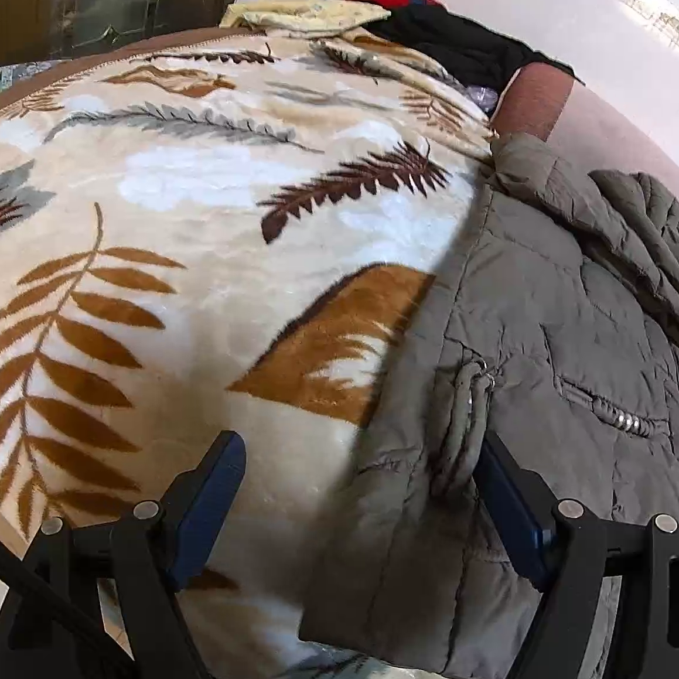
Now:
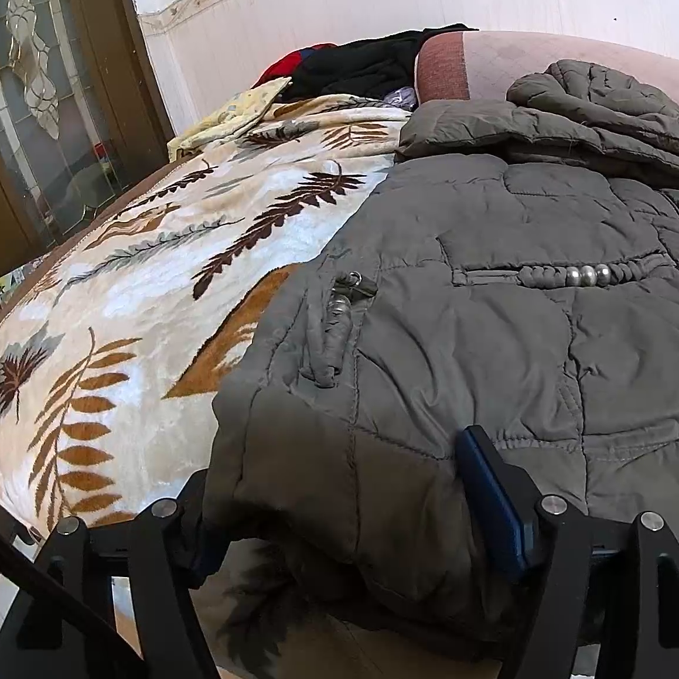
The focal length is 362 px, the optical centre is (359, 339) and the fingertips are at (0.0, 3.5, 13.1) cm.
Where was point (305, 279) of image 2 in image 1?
[444, 330]
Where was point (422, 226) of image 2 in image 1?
[535, 308]
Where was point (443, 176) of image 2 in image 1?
[544, 244]
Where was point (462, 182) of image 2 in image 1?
[560, 267]
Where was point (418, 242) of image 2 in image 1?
[533, 328]
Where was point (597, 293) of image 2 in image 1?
[627, 440]
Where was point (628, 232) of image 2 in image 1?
[652, 390]
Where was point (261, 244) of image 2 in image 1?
[350, 206]
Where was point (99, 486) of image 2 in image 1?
[108, 484]
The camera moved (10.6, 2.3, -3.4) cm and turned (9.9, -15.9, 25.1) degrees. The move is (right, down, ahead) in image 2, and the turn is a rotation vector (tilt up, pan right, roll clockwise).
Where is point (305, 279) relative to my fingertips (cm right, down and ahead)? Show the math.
Match in image 1: (444, 330)
Lens distortion: small
With the camera's turn undone = (444, 330) rotated by (-9.9, 15.9, -25.1) degrees = (558, 331)
Shift in x = 558 - 305 = 253 px
Pixels from centre = 558 - 359 = 199 px
Depth = (focal length * move right - pixels from centre * move ahead) / shift = (362 * 10.6 - 199 * (-3.4)) / 253 = (3837.2 - (-676.6)) / 253 = 4513.8 / 253 = 17.8 cm
Right of the camera = (x - centre x) * depth / focal length = (305 - 359) * 17.8 / 362 = -2.7 cm
Down from the camera = (y - centre y) * depth / focal length = (279 - 339) * 17.8 / 362 = -3.0 cm
From the fingertips = (right, down, depth) - fingertips = (-2.7, -3.0, 17.8) - (0.0, 3.5, 13.1) = (-2.7, -6.5, 4.7) cm
Would the fingertips close on that exact spot? no
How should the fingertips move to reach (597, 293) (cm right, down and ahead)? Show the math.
Match in image 1: (627, 440)
Lens distortion: too large to triangulate
Depth by eye ≈ 14.2 cm
Right of the camera ≈ 11.2 cm
Down from the camera ≈ -2.2 cm
From the fingertips = (right, down, depth) - fingertips = (11.2, -2.2, 14.2) - (0.0, 3.5, 13.1) = (11.2, -5.7, 1.1) cm
Would the fingertips close on that exact spot? no
